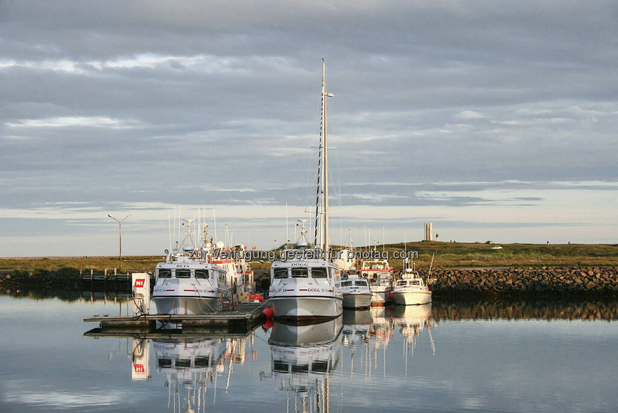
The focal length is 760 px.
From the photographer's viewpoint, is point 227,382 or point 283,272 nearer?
point 227,382

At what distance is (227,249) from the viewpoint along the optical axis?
62719 millimetres

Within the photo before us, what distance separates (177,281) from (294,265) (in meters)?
7.22

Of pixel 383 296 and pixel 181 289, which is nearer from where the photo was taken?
pixel 181 289

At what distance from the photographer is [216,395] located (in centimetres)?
2645

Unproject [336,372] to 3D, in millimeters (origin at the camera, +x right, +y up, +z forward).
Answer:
(1125, -6814, 31156)

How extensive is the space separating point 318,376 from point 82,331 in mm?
21541

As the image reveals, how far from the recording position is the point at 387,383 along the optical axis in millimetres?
28844

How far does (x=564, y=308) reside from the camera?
6028 centimetres

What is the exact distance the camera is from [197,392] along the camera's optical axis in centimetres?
2706

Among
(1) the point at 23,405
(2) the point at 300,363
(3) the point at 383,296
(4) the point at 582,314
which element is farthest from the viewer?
(3) the point at 383,296

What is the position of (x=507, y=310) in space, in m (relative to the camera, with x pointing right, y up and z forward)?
(15.33, -8.05, 58.78)

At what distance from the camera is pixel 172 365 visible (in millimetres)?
32531

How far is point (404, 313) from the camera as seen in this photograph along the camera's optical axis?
2296 inches

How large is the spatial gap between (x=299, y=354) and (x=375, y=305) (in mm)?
30372

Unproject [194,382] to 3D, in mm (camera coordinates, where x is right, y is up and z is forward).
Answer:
(-4381, -6703, 28969)

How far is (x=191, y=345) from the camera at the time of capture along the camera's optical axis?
38594 millimetres

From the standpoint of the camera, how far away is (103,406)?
2483cm

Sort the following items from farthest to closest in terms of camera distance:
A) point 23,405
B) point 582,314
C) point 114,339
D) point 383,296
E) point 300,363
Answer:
point 383,296
point 582,314
point 114,339
point 300,363
point 23,405

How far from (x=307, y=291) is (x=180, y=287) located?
7.77 metres

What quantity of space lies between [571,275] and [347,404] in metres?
59.1

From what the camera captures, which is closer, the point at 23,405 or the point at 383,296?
the point at 23,405

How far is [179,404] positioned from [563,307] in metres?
44.5
